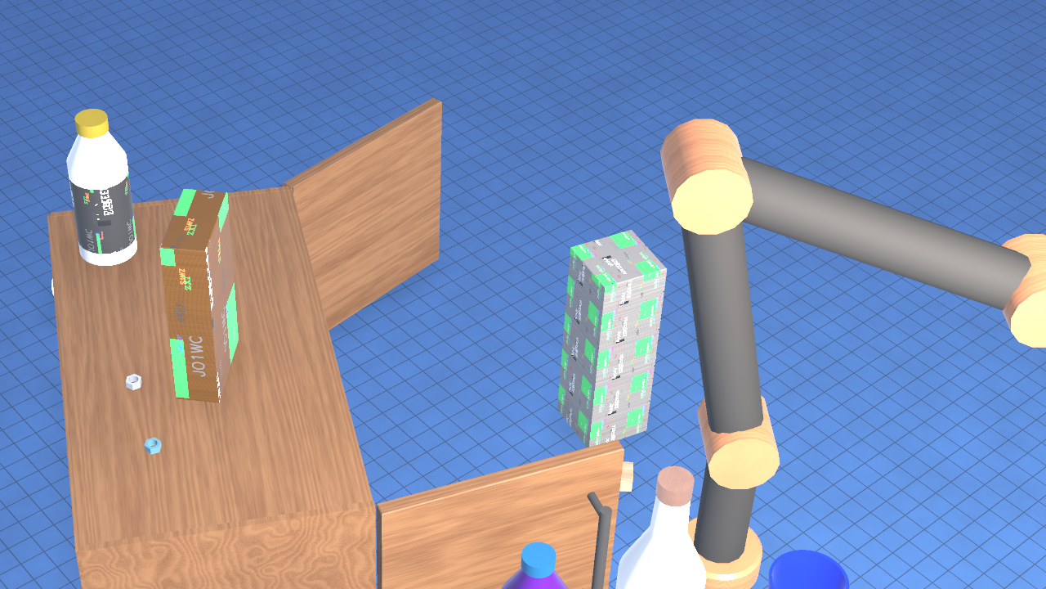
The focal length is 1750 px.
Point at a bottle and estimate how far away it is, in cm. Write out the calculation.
Position in the image: (100, 192)
Opposite edges: (71, 191), (129, 183)
Size in the image = √((129 − 71)² + (191 − 183)²) = 59 px
Actual size ≈ 5.5 cm
Depth = focal length × actual size / size in the image = 1750 × 5.5 / 59 = 163.1 cm
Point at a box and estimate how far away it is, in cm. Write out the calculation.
Position in the image: (610, 337)
Opposite edges: (563, 334), (657, 342)
Size in the image = √((657 − 563)² + (342 − 334)²) = 94 px
Actual size ≈ 10.0 cm
Depth = focal length × actual size / size in the image = 1750 × 10.0 / 94 = 186.2 cm
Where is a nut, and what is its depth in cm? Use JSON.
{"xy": [131, 379], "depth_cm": 159.3}
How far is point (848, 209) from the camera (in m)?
1.437
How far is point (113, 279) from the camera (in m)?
1.705
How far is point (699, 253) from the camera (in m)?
1.469
